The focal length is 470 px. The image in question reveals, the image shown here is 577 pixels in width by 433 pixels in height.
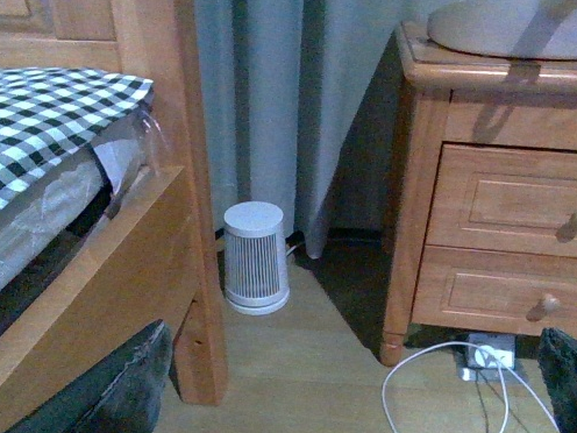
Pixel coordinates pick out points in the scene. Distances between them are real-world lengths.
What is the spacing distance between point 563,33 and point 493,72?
0.279 feet

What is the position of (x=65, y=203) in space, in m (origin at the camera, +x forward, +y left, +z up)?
(0.347, 0.162, 0.009)

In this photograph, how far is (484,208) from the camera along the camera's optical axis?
584 millimetres

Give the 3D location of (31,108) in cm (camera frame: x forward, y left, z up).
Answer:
(34.3, 18.3, 7.6)

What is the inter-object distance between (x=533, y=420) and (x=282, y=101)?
2.189ft

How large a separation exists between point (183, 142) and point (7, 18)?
0.19m

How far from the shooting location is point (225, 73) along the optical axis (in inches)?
32.91

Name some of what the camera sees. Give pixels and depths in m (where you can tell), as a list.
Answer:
- black-and-white checked cover (11,133): 0.305 m
- nightstand (534,191): 0.562 m
- small white cylindrical bin (256,256): 0.854 m
- white cable (504,407)

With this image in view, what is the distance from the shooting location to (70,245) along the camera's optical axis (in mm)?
356

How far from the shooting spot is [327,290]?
968 millimetres

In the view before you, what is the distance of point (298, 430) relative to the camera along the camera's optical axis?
26.78 inches

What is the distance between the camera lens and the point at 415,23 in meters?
0.78

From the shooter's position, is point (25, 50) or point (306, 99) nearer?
point (25, 50)

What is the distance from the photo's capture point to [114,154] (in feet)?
1.33

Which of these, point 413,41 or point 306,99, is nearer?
point 413,41

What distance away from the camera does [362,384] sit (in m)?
0.75

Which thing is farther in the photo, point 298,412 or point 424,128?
point 298,412

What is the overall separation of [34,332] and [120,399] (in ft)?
0.74
